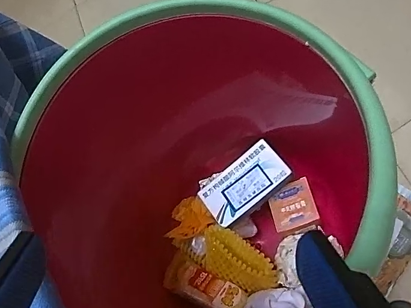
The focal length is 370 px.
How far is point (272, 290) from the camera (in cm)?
32.0
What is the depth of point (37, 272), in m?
0.102
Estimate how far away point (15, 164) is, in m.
0.242
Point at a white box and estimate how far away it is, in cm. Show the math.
Pixel: (243, 178)
Opposite edges: (209, 211), (280, 156)
Size in the image = √((280 - 209)² + (211 - 156)²) = 90 px
True size ≈ 8.9 cm
Distance from the camera = focal length × true size / size in the image = 370 × 8.9 / 90 = 36.6 cm
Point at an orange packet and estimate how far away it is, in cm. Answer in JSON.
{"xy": [293, 203], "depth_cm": 34.8}
